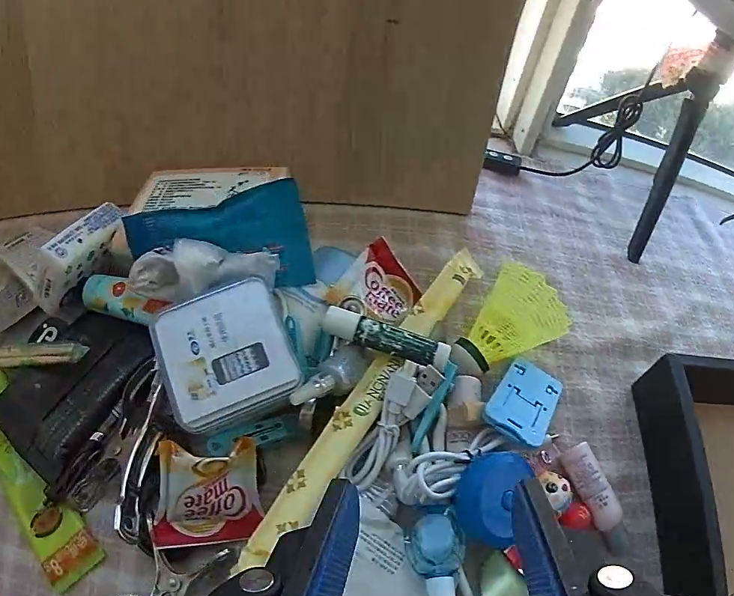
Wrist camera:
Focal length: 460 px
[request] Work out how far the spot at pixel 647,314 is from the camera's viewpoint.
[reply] 12.8 in
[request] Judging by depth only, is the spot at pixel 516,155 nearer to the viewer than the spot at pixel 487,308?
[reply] nope
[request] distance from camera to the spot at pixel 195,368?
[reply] 8.5 in
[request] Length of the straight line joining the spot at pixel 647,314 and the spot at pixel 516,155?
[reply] 7.7 in
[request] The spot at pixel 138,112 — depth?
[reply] 12.2 in
